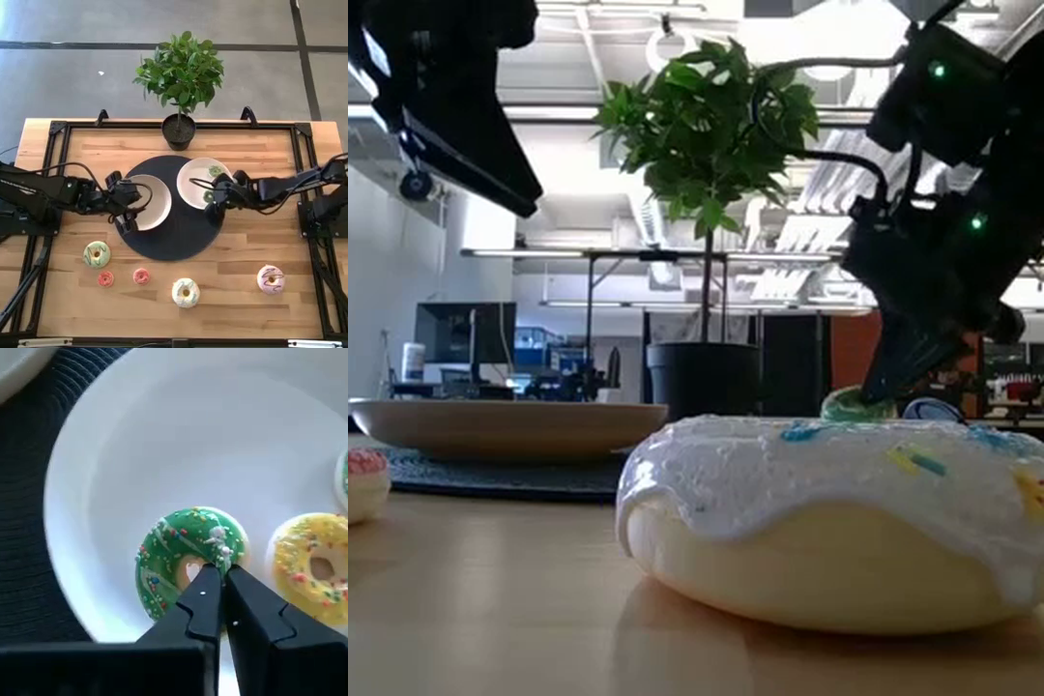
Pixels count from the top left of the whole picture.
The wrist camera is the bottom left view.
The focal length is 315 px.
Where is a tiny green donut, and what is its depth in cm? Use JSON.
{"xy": [170, 565], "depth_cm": 11.6}
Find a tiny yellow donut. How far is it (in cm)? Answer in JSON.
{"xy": [326, 565], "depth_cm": 13.1}
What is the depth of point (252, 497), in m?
0.159
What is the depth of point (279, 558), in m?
0.133
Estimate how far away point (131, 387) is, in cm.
17.0
